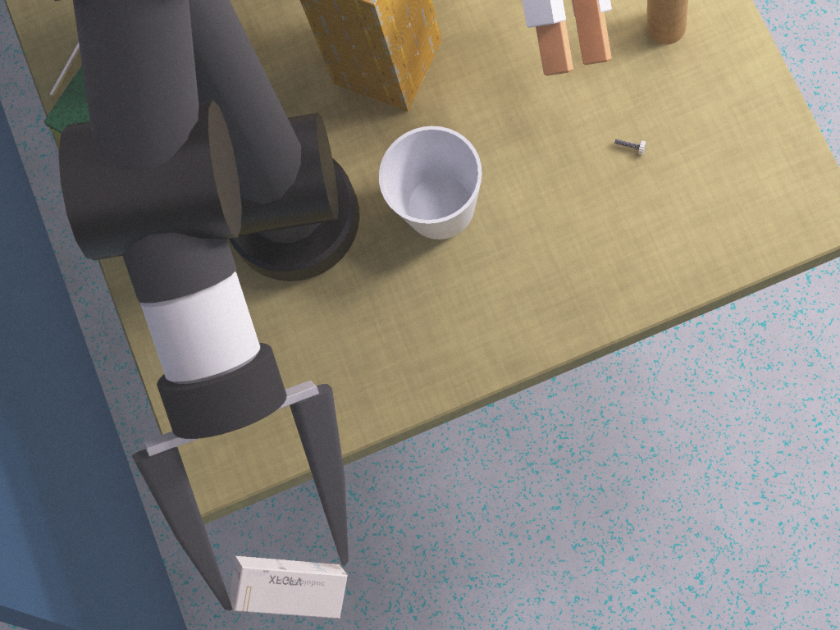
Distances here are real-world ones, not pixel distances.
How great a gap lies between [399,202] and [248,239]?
0.130 m

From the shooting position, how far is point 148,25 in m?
0.979

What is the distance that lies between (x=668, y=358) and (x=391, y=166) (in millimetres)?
755

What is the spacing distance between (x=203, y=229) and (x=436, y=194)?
43.3 centimetres

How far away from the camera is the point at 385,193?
4.551ft

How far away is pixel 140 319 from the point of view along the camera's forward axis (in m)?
1.465

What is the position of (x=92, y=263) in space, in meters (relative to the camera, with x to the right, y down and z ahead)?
(-0.421, -0.066, 2.191)

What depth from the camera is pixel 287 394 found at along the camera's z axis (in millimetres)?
1128

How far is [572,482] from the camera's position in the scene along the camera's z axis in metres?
2.041

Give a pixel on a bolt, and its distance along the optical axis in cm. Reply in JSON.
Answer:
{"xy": [632, 145], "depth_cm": 144.9}

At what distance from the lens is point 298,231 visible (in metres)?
1.413

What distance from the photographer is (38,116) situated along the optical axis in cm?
225.7

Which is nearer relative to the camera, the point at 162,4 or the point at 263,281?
the point at 162,4

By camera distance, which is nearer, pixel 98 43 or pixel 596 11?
pixel 98 43

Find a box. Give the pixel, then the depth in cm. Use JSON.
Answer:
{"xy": [287, 587], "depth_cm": 114.6}

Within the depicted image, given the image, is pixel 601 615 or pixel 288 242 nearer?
pixel 288 242

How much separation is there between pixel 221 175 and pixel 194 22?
0.095 meters

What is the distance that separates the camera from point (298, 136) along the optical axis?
1.334m

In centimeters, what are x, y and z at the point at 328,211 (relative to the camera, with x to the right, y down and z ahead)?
(-7.2, -8.2, 134.8)
